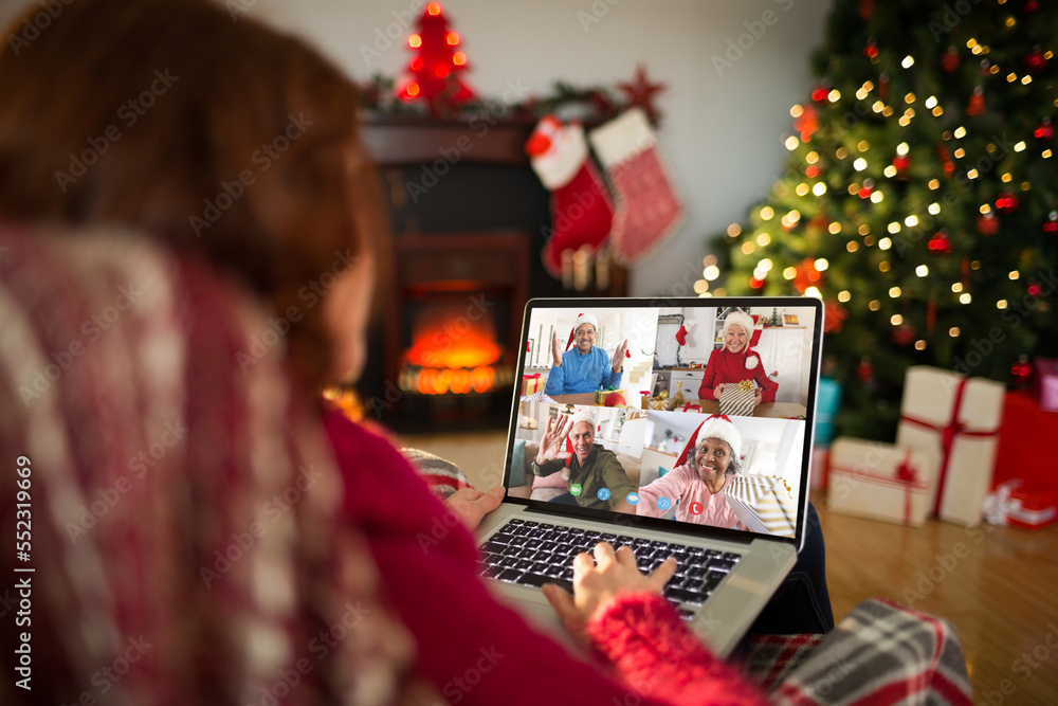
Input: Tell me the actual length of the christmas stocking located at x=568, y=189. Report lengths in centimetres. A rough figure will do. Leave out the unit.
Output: 51
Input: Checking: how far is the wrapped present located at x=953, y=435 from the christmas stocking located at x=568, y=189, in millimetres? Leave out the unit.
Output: 1374
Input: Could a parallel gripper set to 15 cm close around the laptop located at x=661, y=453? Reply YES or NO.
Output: NO
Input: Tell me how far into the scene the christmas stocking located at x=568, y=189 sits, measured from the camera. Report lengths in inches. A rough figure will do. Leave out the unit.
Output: 107
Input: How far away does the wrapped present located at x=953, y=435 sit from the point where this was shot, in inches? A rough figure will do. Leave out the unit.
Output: 74
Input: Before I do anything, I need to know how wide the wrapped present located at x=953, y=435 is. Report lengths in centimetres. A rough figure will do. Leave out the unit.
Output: 23
